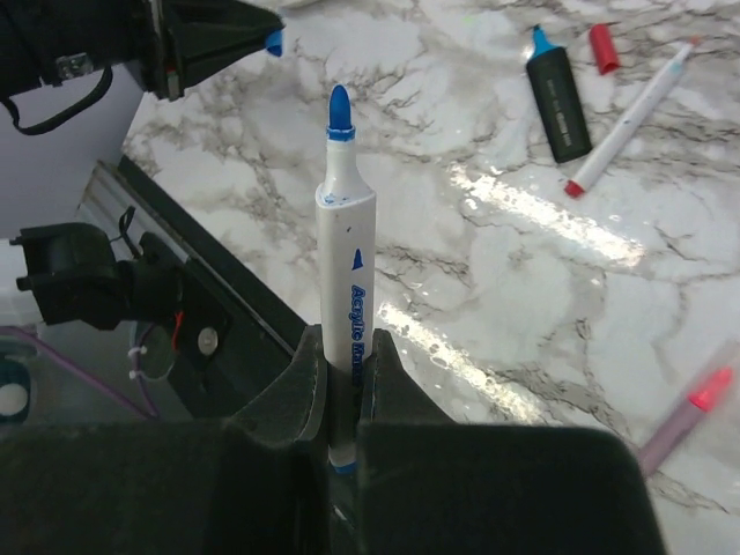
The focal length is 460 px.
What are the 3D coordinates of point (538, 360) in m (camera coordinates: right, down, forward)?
(0.107, 0.052, 0.294)

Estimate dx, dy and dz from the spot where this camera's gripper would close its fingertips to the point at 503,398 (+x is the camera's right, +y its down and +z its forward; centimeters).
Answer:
(9.3, 5.9, 15.4)

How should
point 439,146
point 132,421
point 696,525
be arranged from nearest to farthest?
point 696,525, point 439,146, point 132,421

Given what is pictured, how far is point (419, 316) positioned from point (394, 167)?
0.409 ft

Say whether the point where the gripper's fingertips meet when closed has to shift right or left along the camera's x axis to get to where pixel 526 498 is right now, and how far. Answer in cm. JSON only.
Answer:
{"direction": "right", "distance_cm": 1.6}

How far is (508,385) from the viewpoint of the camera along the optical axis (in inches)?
11.90

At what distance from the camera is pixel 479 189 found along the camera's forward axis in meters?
0.331

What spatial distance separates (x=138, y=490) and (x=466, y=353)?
304 mm

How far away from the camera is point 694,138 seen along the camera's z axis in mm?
262

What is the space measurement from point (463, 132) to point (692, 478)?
263 millimetres

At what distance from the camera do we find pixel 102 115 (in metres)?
0.623

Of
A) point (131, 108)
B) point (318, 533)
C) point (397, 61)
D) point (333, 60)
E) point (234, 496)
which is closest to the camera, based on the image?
point (234, 496)

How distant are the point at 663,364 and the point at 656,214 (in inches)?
3.47

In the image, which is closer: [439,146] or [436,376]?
[436,376]

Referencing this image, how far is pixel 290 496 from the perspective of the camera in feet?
0.170

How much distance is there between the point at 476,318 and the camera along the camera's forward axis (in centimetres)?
32.0

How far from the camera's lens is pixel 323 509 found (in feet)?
0.235

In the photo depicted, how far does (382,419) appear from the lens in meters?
0.076

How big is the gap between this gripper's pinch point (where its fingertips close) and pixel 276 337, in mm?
291

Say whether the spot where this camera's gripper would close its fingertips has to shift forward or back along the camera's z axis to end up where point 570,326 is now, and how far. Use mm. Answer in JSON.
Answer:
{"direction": "forward", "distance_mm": 137}

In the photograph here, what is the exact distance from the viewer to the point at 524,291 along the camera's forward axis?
11.97 inches

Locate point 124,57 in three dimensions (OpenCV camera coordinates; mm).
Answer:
(-158, -142, 286)

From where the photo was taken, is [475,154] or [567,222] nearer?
[567,222]

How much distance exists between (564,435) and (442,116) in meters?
0.353

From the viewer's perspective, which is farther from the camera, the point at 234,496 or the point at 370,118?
the point at 370,118

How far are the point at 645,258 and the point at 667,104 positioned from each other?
0.310ft

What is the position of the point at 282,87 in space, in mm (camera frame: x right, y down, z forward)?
(-92, -196, 461)
